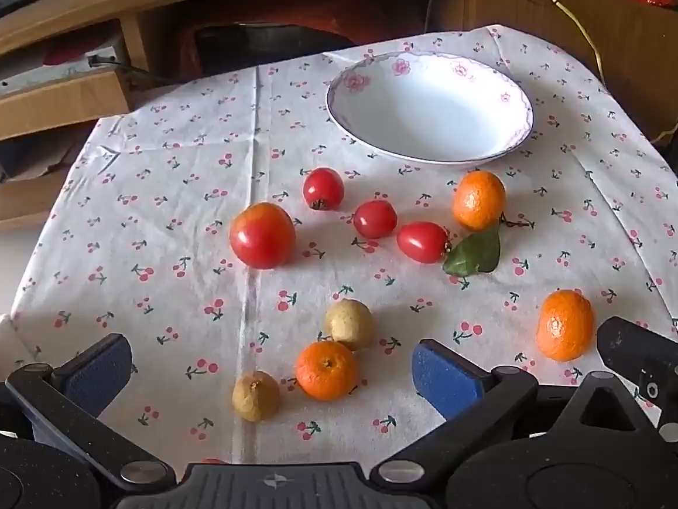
Q: Trading the positions of the leafy mandarin at (479, 199) and the large tomato at (263, 236), which of them, the leafy mandarin at (479, 199) or the large tomato at (263, 236), moves to the right?
A: the large tomato
Q: To line the leafy mandarin at (479, 199) up vertically with the large tomato at (263, 236) in the picture, must the leafy mandarin at (479, 199) slide to the right?
A: no
